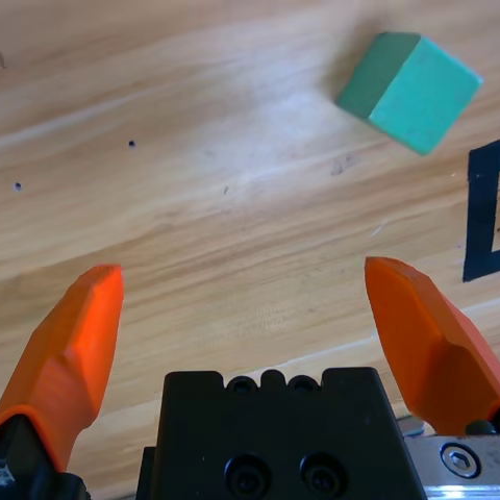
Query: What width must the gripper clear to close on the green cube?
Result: I'd put it at 56 mm.
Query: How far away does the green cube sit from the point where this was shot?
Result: That's 181 mm.
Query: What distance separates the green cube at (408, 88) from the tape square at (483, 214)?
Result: That's roughly 136 mm.
